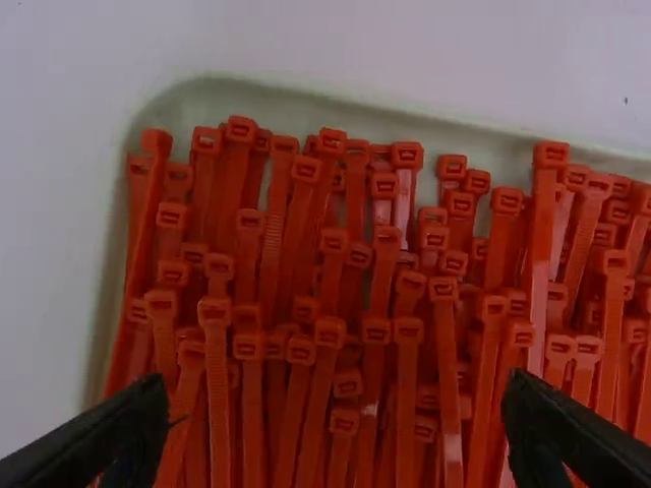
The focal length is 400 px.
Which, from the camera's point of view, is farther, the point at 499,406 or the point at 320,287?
the point at 320,287

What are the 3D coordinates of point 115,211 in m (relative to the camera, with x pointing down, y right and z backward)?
(-0.012, -0.071, -0.127)

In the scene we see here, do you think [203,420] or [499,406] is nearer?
[499,406]

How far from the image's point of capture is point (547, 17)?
5.63 inches

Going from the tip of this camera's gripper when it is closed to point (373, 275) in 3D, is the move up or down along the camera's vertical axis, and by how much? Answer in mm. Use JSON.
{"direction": "up", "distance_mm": 26}

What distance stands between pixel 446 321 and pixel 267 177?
75 millimetres

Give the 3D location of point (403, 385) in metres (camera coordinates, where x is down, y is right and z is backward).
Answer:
(0.044, 0.022, -0.126)

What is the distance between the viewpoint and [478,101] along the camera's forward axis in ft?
0.463

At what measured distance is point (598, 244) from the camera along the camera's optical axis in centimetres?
13.7

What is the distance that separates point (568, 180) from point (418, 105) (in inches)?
2.17

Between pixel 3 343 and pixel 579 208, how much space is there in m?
0.200

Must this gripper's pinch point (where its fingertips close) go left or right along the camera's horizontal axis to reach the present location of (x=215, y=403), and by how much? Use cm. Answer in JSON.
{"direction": "left", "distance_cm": 3.7}

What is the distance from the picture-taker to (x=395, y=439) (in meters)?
0.130

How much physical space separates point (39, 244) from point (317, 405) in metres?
0.107

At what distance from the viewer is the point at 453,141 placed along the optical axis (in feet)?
0.443

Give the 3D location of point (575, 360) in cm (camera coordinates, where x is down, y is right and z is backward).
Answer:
(3.7, 7.8, -12.8)

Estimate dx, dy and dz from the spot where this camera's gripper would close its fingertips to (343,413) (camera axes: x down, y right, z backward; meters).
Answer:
(0.018, 0.002, -0.031)

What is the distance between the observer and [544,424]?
0.236 ft

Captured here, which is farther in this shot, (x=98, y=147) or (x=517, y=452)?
(x=98, y=147)

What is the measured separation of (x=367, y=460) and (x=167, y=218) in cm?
10.1

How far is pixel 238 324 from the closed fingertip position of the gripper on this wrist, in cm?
4.2

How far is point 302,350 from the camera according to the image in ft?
0.405

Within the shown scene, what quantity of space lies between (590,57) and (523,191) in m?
0.060

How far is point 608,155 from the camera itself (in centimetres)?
13.5

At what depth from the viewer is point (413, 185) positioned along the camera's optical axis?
13.5cm
